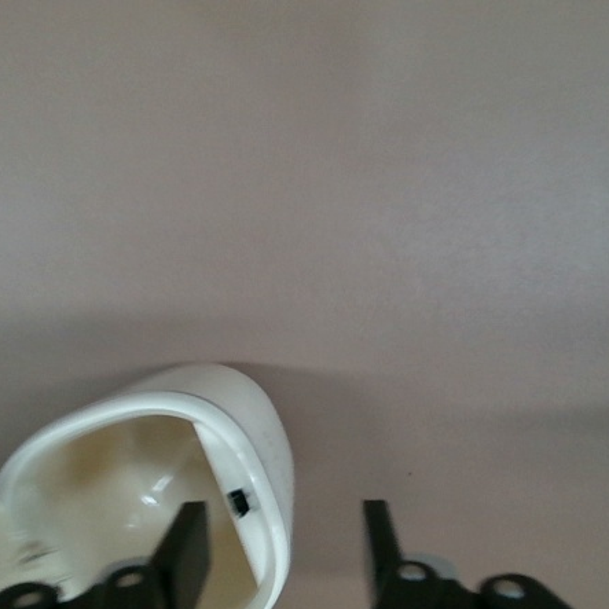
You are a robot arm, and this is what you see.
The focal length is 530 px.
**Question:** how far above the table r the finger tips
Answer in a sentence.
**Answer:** I'd estimate 0.23 metres.

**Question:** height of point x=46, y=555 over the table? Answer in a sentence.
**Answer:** Its height is 0.13 metres.

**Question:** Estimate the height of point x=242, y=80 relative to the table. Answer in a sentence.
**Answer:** Its height is 0.00 metres.

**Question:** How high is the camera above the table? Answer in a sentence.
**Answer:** It's 0.38 metres up.

